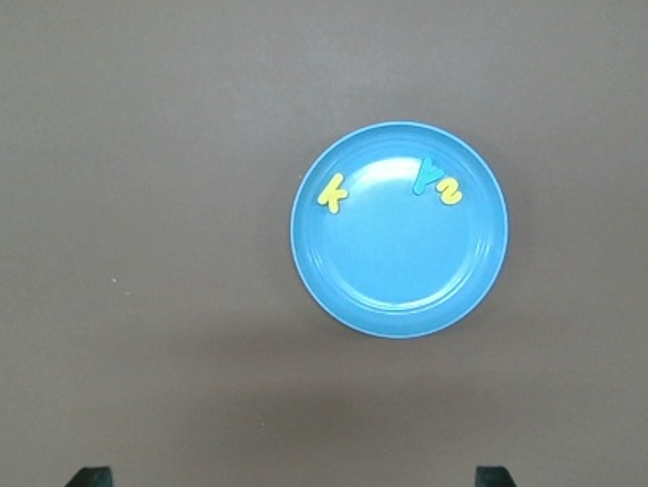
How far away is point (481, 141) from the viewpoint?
569mm

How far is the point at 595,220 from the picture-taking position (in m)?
0.571

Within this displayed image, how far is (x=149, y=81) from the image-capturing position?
57.3 cm

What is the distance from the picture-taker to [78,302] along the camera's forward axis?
0.595 m

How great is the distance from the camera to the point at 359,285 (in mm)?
575

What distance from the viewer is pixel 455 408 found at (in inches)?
23.28

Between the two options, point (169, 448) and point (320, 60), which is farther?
point (169, 448)

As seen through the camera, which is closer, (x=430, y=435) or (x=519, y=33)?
(x=519, y=33)

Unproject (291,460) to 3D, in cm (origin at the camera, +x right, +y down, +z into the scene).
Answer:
(-3.2, 21.4, 60.1)

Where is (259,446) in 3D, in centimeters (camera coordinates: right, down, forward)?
(-6.3, 20.0, 60.1)

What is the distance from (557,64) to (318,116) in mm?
225

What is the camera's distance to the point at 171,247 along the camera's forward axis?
58.6cm

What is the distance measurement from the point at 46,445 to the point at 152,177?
288 mm

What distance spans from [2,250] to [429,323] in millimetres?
413

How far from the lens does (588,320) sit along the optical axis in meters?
0.580

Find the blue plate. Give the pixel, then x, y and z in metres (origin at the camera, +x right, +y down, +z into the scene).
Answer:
[394, 266], at (0.066, 0.022, 0.573)

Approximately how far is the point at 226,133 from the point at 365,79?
138 mm
